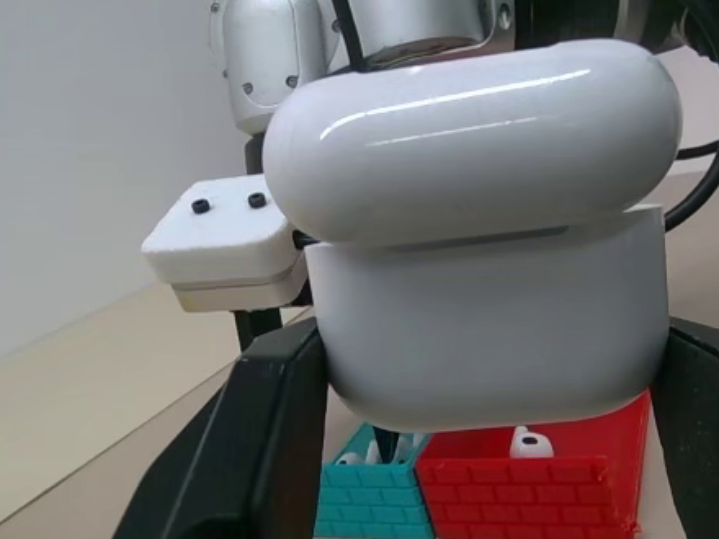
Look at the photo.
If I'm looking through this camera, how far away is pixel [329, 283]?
The camera is 9.0 cm from pixel [329, 283].
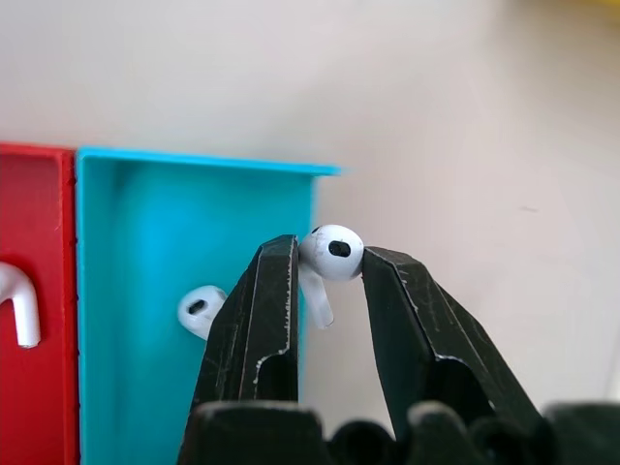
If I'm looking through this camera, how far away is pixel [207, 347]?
The camera is 6.1 cm from pixel [207, 347].
